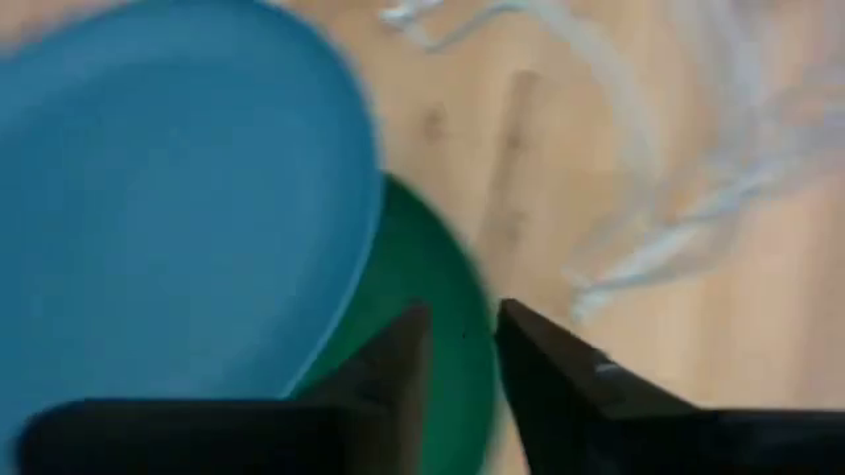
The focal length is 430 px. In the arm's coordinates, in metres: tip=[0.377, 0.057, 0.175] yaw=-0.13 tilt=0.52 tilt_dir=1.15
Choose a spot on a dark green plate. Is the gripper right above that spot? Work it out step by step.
Dark green plate: pixel (420, 269)
Where the gripper would land: (401, 303)
Gap right in the image ≈ 0.012 m
Gap up in the image ≈ 0.022 m
Image right, in the arm's axes = (cos(yaw), sin(yaw)) = (cos(-0.13), sin(-0.13)) = (0.992, -0.130)
Image up, in the arm's axes = (-sin(yaw), cos(yaw)) = (0.130, 0.992)
Move = gap right × image right + gap up × image up = 0.012 × (0.992, -0.130) + 0.022 × (0.130, 0.992) = (0.015, 0.020) m
New position = tip + move = (0.377, 0.057) + (0.015, 0.020) = (0.392, 0.077) m
Length of the move = √(0.015² + 0.020²) = 0.025 m
Lined up (within 0.02 m)? 0.025 ≥ 0.02, so no
